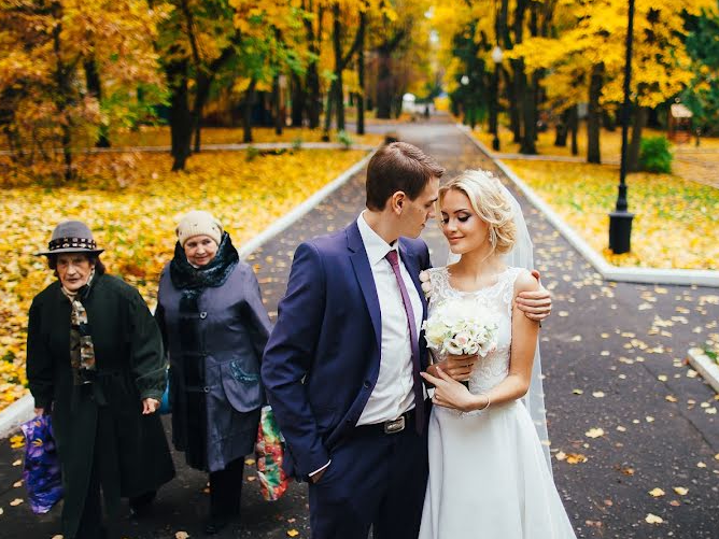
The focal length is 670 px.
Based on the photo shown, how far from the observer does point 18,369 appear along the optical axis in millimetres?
7161

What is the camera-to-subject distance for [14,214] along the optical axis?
45.0 feet

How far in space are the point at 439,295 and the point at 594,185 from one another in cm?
1954

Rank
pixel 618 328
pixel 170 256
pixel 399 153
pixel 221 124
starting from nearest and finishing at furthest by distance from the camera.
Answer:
pixel 399 153
pixel 618 328
pixel 170 256
pixel 221 124

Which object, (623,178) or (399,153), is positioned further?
(623,178)

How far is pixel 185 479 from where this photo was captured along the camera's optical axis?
17.4 feet

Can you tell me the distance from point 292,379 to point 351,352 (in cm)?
27

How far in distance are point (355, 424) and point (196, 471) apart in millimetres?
3100

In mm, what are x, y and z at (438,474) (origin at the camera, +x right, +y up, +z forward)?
(360, -931, 3048)

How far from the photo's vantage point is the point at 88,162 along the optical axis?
718 inches

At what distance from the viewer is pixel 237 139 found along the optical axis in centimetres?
3598

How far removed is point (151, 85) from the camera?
1860 cm

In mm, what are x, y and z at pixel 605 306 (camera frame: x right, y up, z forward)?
(3437, -510, 9284)

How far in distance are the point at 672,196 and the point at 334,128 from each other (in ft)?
96.1

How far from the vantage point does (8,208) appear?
47.1 feet

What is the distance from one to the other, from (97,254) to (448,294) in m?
2.30

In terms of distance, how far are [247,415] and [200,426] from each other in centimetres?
30

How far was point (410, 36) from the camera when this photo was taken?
192ft

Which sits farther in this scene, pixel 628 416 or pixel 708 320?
pixel 708 320

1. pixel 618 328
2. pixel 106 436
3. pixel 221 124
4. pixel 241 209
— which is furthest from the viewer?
pixel 221 124

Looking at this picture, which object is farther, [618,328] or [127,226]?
[127,226]

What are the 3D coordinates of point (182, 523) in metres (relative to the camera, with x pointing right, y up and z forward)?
(-1.22, -1.76, 4.71)

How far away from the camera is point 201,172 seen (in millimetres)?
22420
